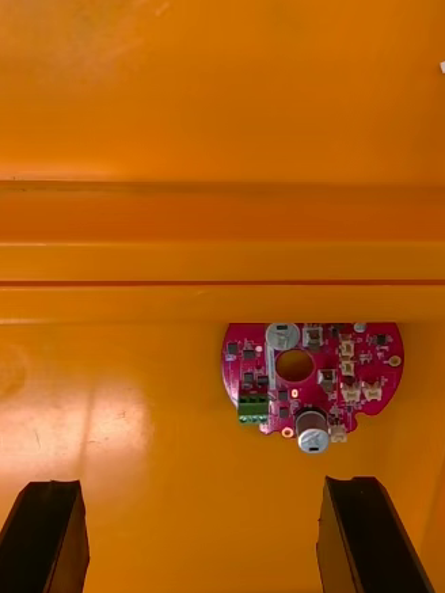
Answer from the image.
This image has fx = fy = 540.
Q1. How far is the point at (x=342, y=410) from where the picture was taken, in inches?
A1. 11.2 inches

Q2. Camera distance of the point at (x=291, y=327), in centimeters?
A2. 26.0 centimeters

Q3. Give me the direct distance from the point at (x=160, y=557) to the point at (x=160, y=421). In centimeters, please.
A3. 10.0 centimeters

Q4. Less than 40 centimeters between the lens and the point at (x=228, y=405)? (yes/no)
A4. yes

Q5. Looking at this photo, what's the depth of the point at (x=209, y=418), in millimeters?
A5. 296 millimeters

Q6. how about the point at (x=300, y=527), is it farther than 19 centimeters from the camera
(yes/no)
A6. yes

